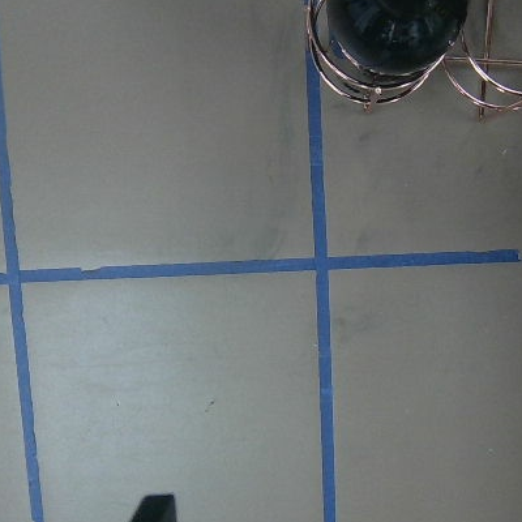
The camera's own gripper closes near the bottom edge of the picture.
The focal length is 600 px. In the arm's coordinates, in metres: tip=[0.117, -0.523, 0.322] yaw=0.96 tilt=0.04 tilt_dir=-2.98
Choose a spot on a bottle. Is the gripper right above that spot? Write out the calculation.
Bottle: at (394, 18)
Where the gripper would land: (339, 326)
Gap right in the image ~ 0.027 m
Gap up in the image ~ 0.173 m
Image right, in the arm's axes = (cos(yaw), sin(yaw)) = (cos(0.96), sin(0.96)) = (0.574, 0.819)
Image up, in the arm's axes = (-sin(yaw), cos(yaw)) = (-0.819, 0.574)
Move = gap right * image right + gap up * image up = 0.027 * (0.574, 0.819) + 0.173 * (-0.819, 0.574) = (-0.126, 0.121) m
Target = tip + move = (0.117, -0.523) + (-0.126, 0.121) = (-0.009, -0.402) m
Distance to move = sqrt((-0.126)**2 + 0.121**2) = 0.175 m
Lined up (within 0.02 m)? 0.175 >= 0.02, so no
